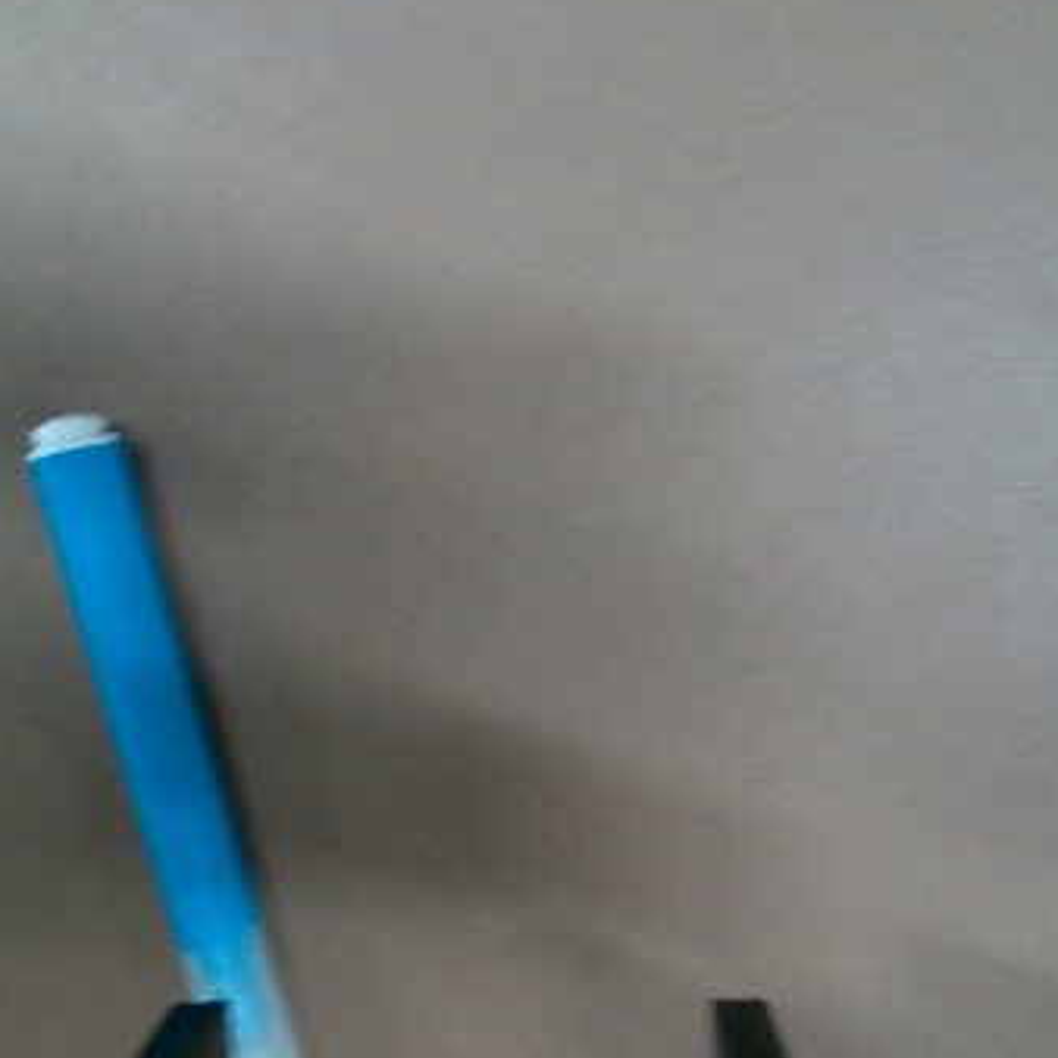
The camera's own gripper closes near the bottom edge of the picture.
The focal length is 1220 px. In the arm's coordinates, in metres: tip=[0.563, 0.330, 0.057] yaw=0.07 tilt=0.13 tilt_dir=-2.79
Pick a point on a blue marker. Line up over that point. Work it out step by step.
Blue marker: at (79, 458)
Spot straight below the gripper: (529, 887)
Error right in the image ≈ -0.074 m
Error up in the image ≈ 0.078 m
Image right, in the arm's axes = (cos(yaw), sin(yaw)) = (cos(0.07), sin(0.07)) = (0.998, 0.070)
Image up, in the arm's axes = (-sin(yaw), cos(yaw)) = (-0.070, 0.998)
Move = error right × image right + error up × image up = -0.074 × (0.998, 0.070) + 0.078 × (-0.070, 0.998) = (-0.079, 0.073) m
New position = tip + move = (0.563, 0.330) + (-0.079, 0.073) = (0.484, 0.403) m
Length of the move = √((-0.079)² + 0.073²) = 0.108 m
Lined up to begin with (within 0.02 m)? 0.108 ≥ 0.02, so no
